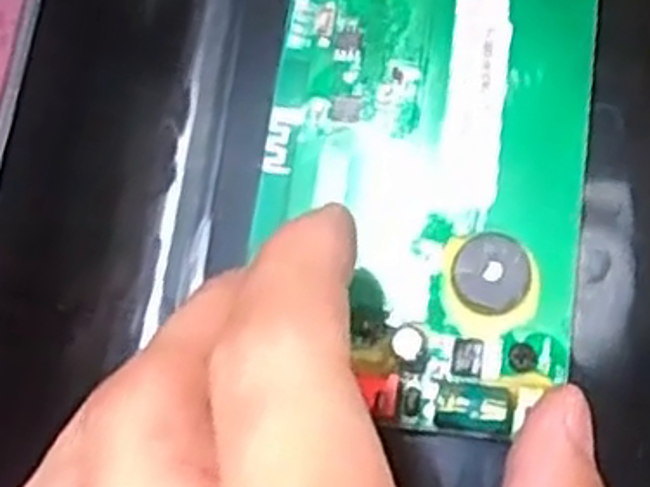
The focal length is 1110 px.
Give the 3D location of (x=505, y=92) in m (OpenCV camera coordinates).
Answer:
(0.035, -0.029, 0.210)

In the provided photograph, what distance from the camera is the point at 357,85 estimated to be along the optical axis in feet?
0.700

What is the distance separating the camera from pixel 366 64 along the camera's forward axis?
0.214 meters

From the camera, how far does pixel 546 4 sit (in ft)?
0.698

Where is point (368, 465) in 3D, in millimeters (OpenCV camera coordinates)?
(5, 26, 132)

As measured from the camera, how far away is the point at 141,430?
0.148 meters

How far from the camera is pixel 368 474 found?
0.131 m

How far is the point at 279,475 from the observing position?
0.127 m

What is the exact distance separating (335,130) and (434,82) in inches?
0.84

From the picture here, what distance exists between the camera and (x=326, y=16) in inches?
8.57

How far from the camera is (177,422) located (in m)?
0.149

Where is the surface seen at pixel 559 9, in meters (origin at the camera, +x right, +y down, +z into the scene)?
(0.046, -0.046, 0.212)

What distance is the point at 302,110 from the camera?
0.699 ft

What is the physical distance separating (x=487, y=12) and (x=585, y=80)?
2.3cm

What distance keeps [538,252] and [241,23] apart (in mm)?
78

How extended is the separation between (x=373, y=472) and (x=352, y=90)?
3.89 inches
